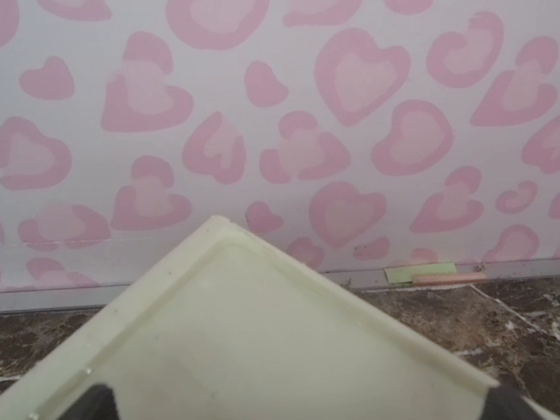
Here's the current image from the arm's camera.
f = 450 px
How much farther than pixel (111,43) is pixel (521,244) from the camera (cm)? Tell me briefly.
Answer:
Pixel (521,244) is farther by 15.6 centimetres.
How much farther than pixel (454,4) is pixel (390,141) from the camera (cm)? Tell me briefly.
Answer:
Pixel (390,141) is farther by 6.8 centimetres.
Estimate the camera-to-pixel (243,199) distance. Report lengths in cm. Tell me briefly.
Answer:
I'd say 40.2 centimetres.
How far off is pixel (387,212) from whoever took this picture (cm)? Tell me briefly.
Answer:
About 42.4 centimetres.
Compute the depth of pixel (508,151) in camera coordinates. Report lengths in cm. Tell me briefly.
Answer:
Maybe 39.1 centimetres.
